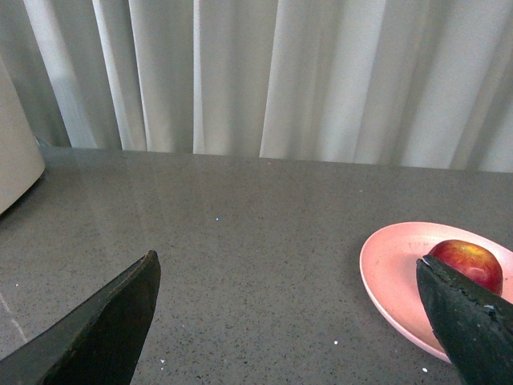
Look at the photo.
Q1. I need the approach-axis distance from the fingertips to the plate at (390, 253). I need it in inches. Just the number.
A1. 10.8

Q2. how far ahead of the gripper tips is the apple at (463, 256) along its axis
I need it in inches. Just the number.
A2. 7.7

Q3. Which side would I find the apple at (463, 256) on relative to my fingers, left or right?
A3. right

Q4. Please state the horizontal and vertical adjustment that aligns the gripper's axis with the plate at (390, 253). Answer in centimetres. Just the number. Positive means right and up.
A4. (18.3, -22.7)

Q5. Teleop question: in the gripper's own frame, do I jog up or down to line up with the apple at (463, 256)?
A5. down

